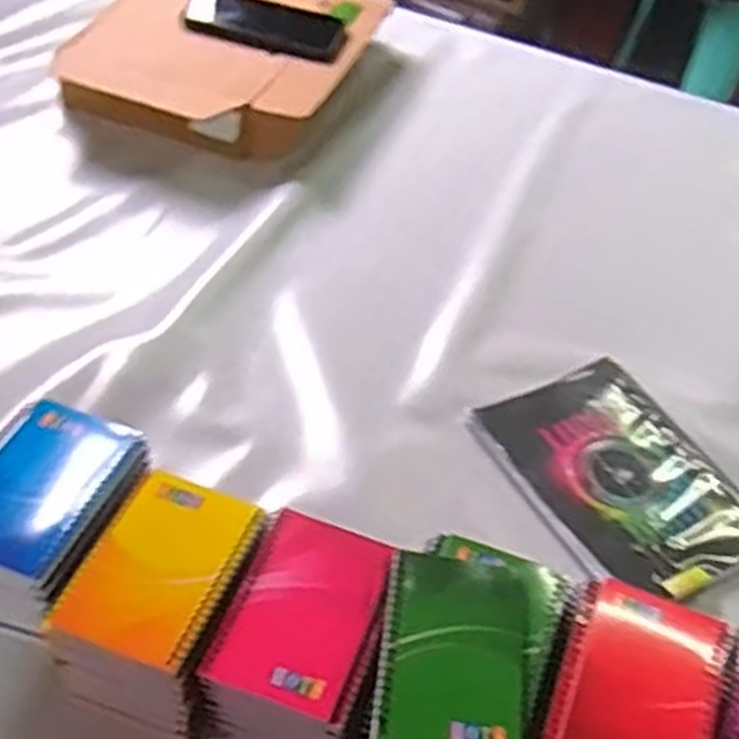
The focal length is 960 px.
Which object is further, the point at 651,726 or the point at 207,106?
the point at 207,106

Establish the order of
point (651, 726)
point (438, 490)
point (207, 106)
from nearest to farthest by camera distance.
1. point (651, 726)
2. point (438, 490)
3. point (207, 106)

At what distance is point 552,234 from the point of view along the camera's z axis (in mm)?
980

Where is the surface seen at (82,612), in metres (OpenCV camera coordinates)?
(-0.168, 0.142, 0.542)

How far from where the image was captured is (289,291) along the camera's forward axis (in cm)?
87.8

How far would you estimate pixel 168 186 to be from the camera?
0.993m

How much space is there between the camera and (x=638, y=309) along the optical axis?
916 millimetres

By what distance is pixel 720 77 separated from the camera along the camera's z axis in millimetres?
2037

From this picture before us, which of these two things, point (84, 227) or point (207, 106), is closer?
point (84, 227)

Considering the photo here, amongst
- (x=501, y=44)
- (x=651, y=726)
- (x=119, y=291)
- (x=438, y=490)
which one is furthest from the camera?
(x=501, y=44)

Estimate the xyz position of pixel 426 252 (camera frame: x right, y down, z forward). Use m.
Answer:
(0.052, -0.108, 0.937)

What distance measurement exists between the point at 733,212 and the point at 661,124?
13.5 centimetres

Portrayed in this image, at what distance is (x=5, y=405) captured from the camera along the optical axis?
2.448 ft

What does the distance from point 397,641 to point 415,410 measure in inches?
11.09

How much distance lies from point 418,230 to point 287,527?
0.434 m

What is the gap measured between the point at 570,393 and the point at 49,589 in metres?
0.462

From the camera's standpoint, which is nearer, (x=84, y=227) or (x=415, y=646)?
(x=415, y=646)

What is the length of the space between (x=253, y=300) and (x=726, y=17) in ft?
5.042

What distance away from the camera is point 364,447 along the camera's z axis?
2.537 ft

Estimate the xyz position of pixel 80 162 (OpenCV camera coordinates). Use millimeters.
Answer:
(-297, -208, 1003)

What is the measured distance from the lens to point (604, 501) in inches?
29.59

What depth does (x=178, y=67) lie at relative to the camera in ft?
3.377

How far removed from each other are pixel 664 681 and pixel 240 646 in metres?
0.249
